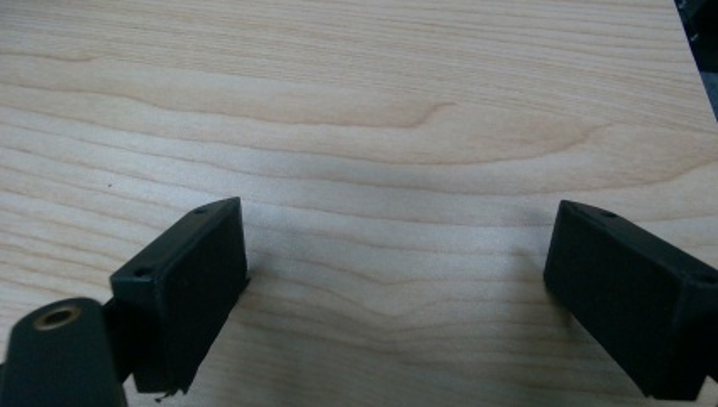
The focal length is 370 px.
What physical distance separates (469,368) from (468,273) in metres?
0.02

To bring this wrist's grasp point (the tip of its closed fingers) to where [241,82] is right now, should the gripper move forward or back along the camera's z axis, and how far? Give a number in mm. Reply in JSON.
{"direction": "forward", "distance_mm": 21}

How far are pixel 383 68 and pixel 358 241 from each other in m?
0.07

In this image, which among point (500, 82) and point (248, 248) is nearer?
point (248, 248)

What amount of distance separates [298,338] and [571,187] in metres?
0.09

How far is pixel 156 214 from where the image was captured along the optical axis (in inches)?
4.30

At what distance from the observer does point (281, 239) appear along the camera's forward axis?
10.5 cm

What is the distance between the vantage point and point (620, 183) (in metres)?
0.11

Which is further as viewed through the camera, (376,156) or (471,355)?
(376,156)

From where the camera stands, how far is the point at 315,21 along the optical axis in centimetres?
14.9

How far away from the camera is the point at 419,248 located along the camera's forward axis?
0.339 ft

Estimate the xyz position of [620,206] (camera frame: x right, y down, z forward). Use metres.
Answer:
(0.078, 0.001, 0.108)

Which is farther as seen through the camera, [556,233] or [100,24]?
[100,24]

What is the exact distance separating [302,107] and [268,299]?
6.6 cm

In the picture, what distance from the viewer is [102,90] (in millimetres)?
132

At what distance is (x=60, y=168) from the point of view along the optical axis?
117 mm

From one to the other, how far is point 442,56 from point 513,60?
26 mm

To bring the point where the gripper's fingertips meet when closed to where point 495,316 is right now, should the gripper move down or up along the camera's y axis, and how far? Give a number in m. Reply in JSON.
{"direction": "down", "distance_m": 0.023}

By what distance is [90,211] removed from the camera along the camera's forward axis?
110 mm

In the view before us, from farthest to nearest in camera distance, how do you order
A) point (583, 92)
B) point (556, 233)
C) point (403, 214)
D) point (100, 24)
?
1. point (100, 24)
2. point (583, 92)
3. point (403, 214)
4. point (556, 233)

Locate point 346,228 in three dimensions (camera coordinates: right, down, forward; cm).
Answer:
(-0.3, 0.7, 10.6)

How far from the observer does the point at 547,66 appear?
135 mm

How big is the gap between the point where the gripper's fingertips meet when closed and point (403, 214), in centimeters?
0.7

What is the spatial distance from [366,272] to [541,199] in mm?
57

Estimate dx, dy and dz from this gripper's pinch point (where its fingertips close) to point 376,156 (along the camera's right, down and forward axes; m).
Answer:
(-0.003, -0.021, 0.005)

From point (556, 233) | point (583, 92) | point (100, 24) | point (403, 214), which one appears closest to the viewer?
point (556, 233)

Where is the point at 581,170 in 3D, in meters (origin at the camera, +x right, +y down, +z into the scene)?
(0.070, -0.010, 0.114)
